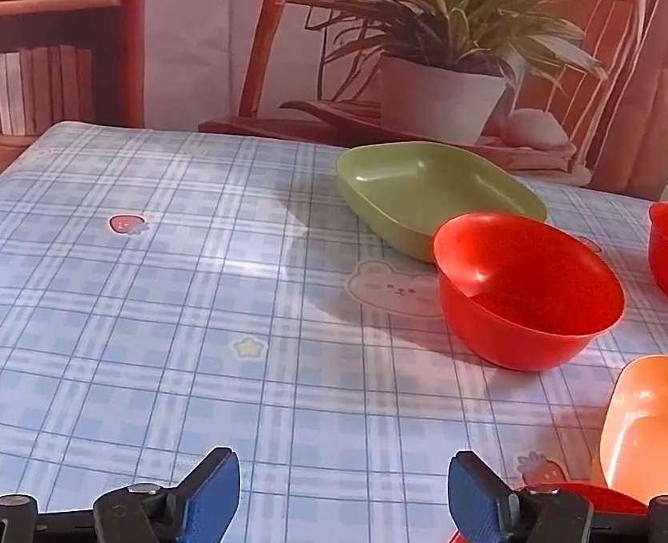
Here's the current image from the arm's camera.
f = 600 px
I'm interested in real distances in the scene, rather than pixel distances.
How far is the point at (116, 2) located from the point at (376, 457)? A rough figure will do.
53 centimeters.
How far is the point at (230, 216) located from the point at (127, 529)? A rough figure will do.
36 centimeters.
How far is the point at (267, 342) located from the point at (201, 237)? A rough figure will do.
11 centimeters.
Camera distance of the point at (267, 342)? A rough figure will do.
33 centimeters.
